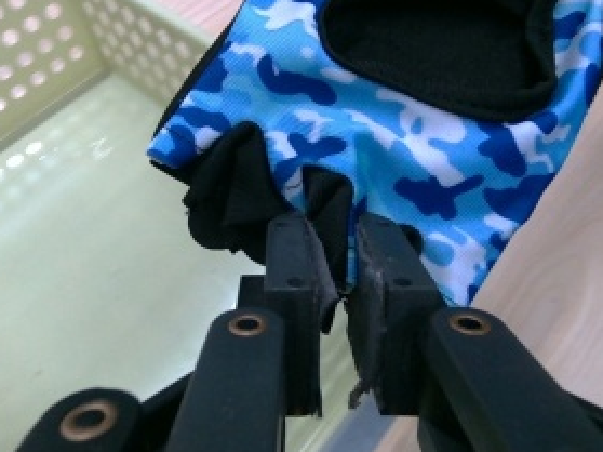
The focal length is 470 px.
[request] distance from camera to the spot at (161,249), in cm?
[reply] Approximately 25.8 cm
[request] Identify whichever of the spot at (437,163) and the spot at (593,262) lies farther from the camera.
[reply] The spot at (593,262)
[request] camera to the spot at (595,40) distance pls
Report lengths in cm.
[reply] Approximately 9.9 cm
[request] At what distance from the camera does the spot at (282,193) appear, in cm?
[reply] Approximately 9.8 cm
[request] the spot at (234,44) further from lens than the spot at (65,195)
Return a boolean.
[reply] False
